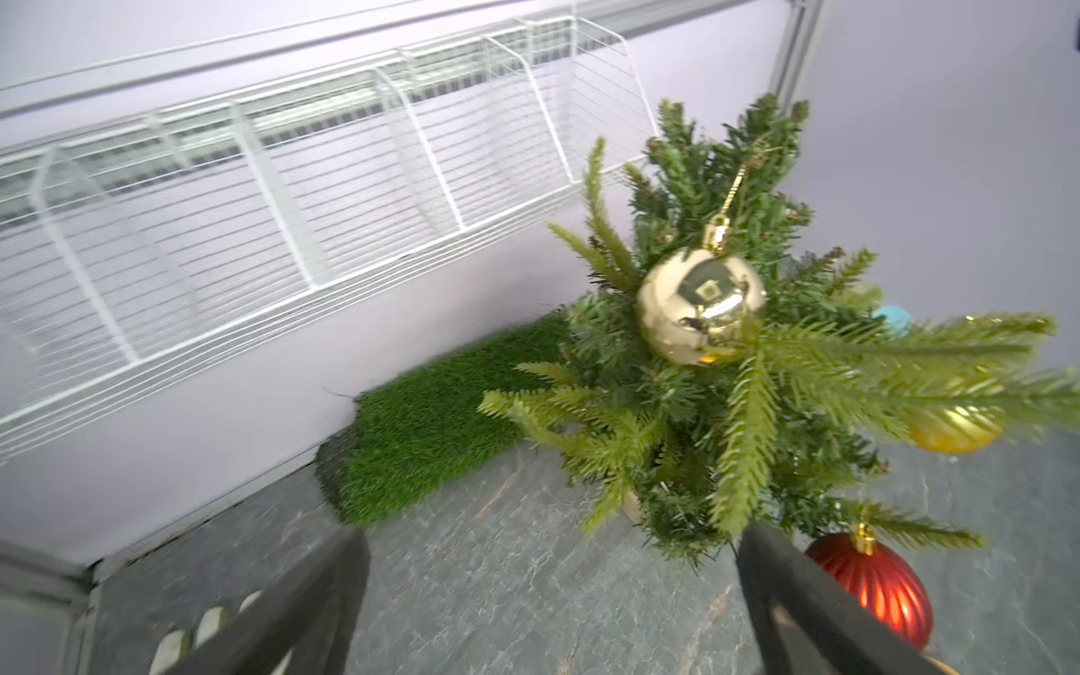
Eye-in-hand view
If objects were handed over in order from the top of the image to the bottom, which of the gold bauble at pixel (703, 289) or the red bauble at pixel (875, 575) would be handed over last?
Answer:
The red bauble.
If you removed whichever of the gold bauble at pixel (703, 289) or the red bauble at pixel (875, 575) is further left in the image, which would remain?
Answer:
The red bauble.
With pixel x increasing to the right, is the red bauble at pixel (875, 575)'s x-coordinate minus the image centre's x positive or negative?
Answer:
Positive.
